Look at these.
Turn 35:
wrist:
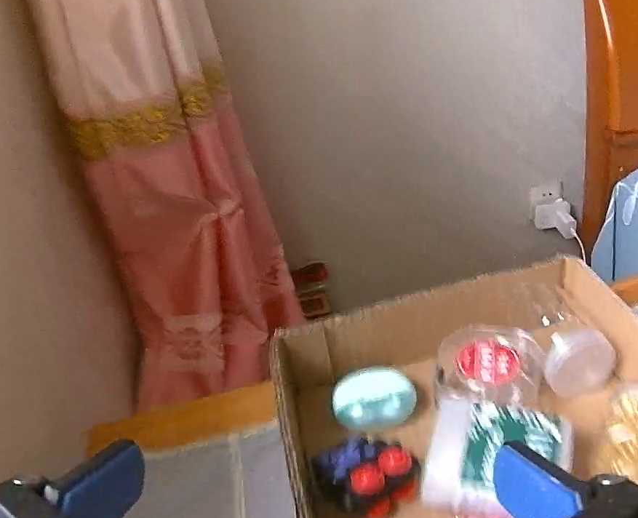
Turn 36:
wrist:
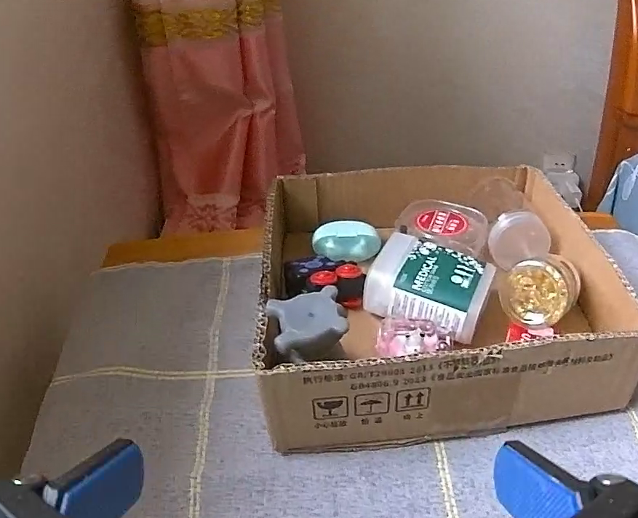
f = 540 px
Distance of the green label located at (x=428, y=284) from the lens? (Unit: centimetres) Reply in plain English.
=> The distance between the lens and the green label located at (x=428, y=284) is 37.0cm.
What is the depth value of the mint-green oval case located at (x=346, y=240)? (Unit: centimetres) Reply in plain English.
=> The mint-green oval case located at (x=346, y=240) appears at a camera distance of 46.7cm.
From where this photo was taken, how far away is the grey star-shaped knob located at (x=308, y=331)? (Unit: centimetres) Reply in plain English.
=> Measured from the camera, the grey star-shaped knob located at (x=308, y=331) is 30.3cm away.
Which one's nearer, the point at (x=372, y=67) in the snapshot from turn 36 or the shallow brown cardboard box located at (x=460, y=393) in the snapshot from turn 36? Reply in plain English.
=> When the point at (x=372, y=67) in the snapshot from turn 36 and the shallow brown cardboard box located at (x=460, y=393) in the snapshot from turn 36 are compared by distance to the camera, the closer is the shallow brown cardboard box located at (x=460, y=393) in the snapshot from turn 36.
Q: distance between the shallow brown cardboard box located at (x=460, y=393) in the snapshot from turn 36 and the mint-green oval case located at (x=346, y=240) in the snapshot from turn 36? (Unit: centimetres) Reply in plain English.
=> The straight-line distance between the shallow brown cardboard box located at (x=460, y=393) in the snapshot from turn 36 and the mint-green oval case located at (x=346, y=240) in the snapshot from turn 36 is 19.7cm.
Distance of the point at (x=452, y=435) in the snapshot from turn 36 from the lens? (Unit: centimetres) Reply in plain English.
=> The distance between the lens and the point at (x=452, y=435) in the snapshot from turn 36 is 33.0cm.
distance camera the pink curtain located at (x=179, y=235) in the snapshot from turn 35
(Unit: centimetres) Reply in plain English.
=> The estimated depth of the pink curtain located at (x=179, y=235) in the snapshot from turn 35 from the camera is 74.5cm.
